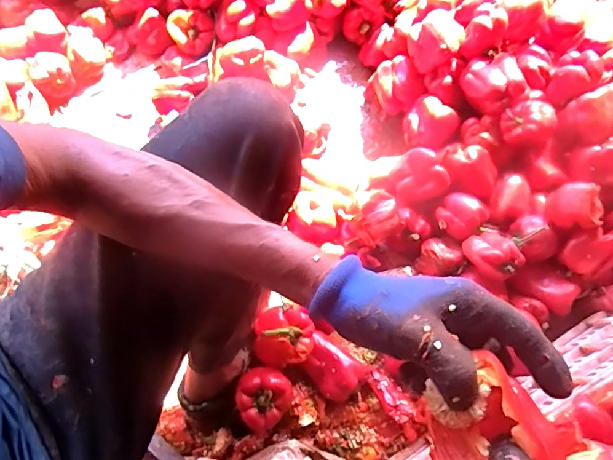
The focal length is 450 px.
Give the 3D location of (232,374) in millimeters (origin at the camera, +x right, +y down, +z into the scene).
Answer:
(-111, 216, 670)

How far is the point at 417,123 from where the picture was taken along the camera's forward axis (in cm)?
86.6

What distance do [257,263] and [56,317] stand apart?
7.94 inches

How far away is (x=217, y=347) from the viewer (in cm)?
62.1

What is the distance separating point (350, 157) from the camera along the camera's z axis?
1160mm

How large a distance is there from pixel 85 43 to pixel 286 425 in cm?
96.2

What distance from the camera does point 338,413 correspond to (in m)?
0.724

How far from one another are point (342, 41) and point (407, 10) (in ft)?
0.518

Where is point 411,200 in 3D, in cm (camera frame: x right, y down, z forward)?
(19.0, -5.3, 83.1)

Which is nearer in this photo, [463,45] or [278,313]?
[278,313]

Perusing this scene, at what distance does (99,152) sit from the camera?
1.142 ft

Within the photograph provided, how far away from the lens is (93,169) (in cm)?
33.8

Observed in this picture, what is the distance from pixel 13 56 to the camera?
101.9 centimetres

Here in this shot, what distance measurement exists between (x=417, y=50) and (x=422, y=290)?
2.209ft

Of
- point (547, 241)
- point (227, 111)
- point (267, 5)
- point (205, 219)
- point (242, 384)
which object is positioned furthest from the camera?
point (267, 5)

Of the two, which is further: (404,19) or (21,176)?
(404,19)

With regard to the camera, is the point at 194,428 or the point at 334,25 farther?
the point at 334,25

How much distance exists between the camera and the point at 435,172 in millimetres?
788

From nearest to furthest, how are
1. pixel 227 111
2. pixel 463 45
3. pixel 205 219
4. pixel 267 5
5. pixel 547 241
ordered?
pixel 205 219 → pixel 227 111 → pixel 547 241 → pixel 463 45 → pixel 267 5

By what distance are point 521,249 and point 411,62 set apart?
0.407 meters

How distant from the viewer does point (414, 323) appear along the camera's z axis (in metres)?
0.288

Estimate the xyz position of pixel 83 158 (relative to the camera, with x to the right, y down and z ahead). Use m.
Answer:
(-0.171, -0.054, 0.339)

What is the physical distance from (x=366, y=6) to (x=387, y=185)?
0.428 metres
